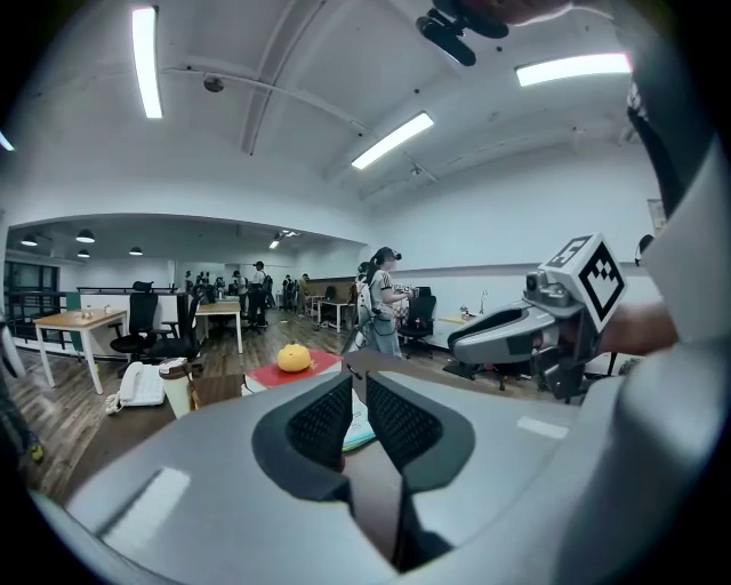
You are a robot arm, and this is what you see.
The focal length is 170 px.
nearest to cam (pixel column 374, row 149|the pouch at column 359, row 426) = pouch at column 359, row 426
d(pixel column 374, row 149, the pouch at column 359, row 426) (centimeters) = 262
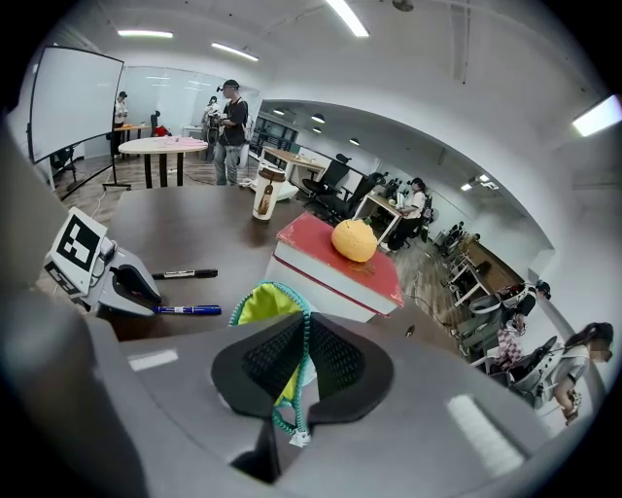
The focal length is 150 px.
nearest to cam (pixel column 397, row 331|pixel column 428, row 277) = pixel column 397, row 331
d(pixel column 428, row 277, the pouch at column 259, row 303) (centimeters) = 377
